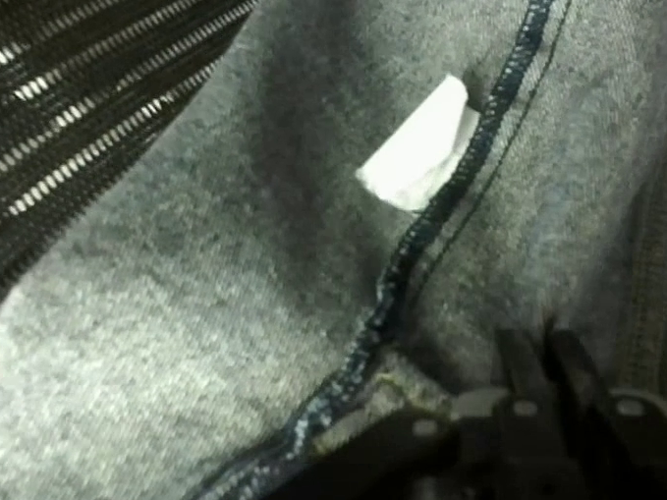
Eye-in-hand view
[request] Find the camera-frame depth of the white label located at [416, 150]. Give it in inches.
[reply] The depth is 7.3 in.
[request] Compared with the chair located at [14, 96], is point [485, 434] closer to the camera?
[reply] yes
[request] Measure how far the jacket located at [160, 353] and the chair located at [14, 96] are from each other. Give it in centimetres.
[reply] That's roughly 7.5 cm.
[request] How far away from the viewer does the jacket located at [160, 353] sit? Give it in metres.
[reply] 0.163 m or so.
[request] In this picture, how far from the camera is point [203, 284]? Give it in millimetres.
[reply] Depth: 169 mm.
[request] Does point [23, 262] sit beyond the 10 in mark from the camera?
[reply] no
